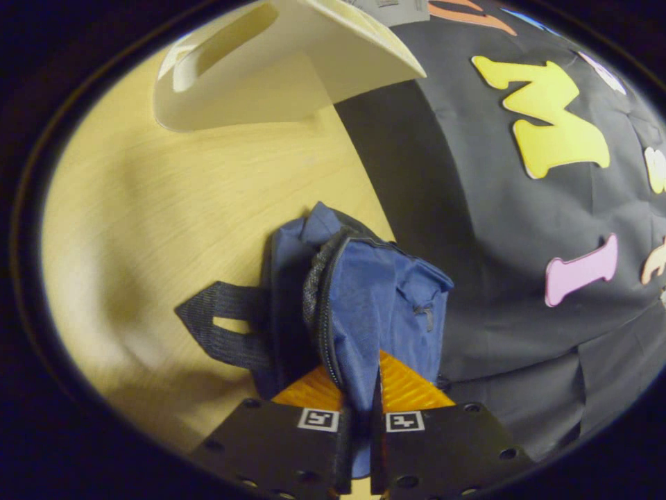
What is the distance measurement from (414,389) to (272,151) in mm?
242

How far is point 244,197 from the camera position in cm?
16.6

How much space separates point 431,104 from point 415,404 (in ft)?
1.86

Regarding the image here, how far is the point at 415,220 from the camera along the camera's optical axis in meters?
0.49

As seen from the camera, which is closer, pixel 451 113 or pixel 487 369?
pixel 451 113

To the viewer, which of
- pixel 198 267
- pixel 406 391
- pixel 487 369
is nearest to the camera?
pixel 406 391

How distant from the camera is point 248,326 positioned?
0.451 feet

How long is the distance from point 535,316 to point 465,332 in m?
0.24

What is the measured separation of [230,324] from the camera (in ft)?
0.42

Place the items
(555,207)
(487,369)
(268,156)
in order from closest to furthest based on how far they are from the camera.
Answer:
(268,156) → (555,207) → (487,369)

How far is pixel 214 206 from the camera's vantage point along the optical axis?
13.9 cm

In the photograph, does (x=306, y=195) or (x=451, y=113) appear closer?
(x=306, y=195)

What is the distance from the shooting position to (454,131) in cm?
38.4

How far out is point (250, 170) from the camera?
17.5 centimetres

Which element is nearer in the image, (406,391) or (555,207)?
(406,391)

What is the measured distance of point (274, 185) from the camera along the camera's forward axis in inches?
7.89

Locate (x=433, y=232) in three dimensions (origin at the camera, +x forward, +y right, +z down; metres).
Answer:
(0.490, 0.228, -0.049)

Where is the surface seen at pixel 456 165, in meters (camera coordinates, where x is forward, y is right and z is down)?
(0.413, 0.256, -0.216)

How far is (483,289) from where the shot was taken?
50.0 centimetres

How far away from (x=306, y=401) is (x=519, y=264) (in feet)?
1.98

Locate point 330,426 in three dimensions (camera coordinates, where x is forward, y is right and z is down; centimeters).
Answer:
(5.4, -0.4, 6.5)

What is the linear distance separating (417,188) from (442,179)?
0.205ft

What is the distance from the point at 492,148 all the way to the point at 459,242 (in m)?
0.27
